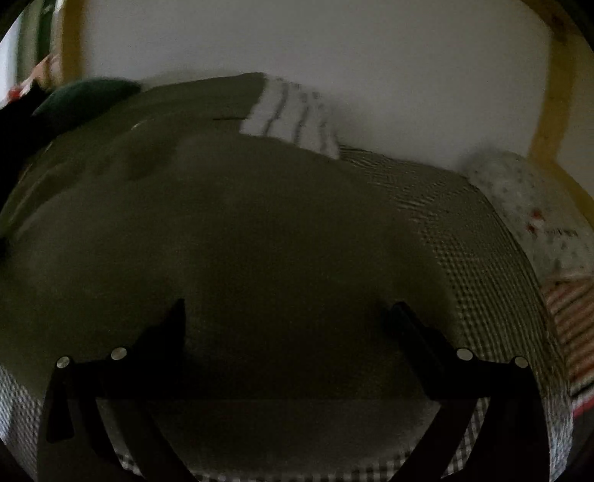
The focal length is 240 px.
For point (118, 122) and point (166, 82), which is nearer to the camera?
point (118, 122)

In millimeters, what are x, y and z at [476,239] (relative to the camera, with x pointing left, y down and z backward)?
(-375, -3, -388)

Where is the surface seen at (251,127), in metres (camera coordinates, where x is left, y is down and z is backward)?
(0.084, -0.211, -0.398)

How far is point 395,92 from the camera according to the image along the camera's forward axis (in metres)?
0.526

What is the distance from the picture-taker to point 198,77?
0.540 meters

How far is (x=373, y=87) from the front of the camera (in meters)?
0.528

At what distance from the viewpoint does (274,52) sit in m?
0.488

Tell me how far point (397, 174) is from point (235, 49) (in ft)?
1.862

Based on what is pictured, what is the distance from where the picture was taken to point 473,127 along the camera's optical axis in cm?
53.2

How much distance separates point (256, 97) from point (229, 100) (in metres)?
0.070

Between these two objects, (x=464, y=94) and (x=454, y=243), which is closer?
(x=454, y=243)

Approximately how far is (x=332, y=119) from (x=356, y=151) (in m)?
0.117

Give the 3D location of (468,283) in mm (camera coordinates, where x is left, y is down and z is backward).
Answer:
(-280, 70, -307)

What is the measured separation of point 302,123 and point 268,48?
10.89 inches

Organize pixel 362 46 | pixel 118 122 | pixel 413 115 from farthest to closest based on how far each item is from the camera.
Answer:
pixel 413 115, pixel 362 46, pixel 118 122

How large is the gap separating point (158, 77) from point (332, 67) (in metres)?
0.552

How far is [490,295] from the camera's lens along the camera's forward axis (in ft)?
0.950

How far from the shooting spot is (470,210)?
1.517 ft

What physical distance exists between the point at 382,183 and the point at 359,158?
0.412 ft

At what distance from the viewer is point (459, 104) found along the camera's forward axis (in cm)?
49.8

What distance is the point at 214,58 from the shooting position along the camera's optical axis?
0.499 meters

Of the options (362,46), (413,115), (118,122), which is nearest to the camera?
(118,122)
